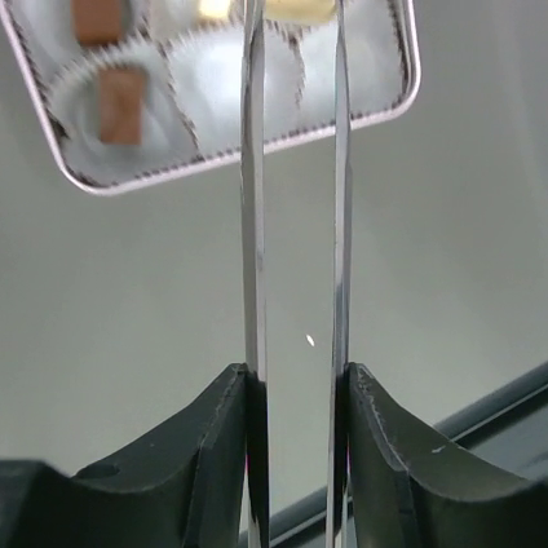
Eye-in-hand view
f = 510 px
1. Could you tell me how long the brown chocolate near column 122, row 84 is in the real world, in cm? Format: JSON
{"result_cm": 3.6}
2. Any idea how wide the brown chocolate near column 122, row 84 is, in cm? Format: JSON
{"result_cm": 2.0}
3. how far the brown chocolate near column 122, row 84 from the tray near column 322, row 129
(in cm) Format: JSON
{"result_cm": 10.1}
